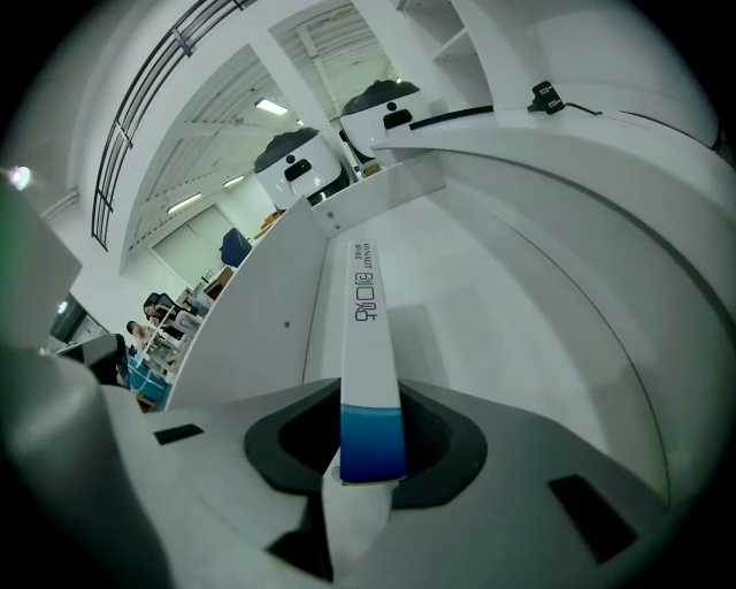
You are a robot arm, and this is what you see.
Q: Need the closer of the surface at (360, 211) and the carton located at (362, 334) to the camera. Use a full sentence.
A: In this photo, of the surface at (360, 211) and the carton located at (362, 334), the one closer to the camera is the carton located at (362, 334).
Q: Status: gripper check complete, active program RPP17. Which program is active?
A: RPP17
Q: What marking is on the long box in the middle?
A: It has dark printed lettering, including large Chinese characters.
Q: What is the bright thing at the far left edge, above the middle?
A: A light
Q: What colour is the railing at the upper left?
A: Black
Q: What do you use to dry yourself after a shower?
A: A towel
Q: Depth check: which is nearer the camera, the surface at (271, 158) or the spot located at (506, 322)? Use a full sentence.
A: In this photo, of the surface at (271, 158) and the spot located at (506, 322), the one closer to the camera is the spot located at (506, 322).
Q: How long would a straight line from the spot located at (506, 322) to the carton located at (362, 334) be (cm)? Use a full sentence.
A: The actual distance between the spot located at (506, 322) and the carton located at (362, 334) is close to 11.7 cm.
